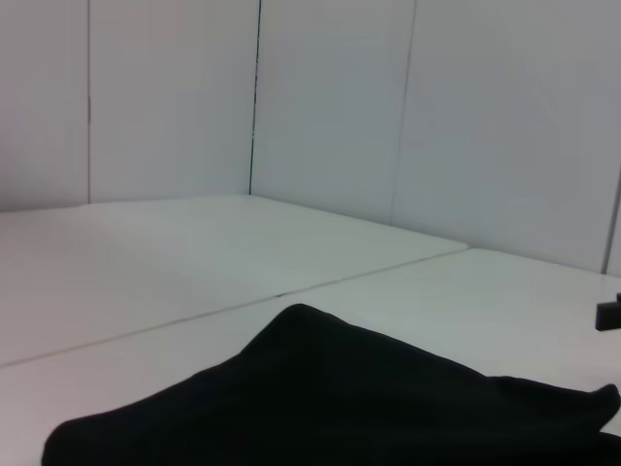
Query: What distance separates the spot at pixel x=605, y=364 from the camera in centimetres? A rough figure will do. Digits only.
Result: 52
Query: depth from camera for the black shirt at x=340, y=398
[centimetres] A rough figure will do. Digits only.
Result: 40
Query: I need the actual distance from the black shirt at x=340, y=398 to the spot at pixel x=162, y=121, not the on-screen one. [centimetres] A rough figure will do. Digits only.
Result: 85
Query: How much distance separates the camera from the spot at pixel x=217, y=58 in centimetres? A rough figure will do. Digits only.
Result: 118
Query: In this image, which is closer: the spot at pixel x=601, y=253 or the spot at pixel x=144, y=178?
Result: spot at pixel x=601, y=253
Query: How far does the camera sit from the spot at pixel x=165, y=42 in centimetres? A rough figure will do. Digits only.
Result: 110
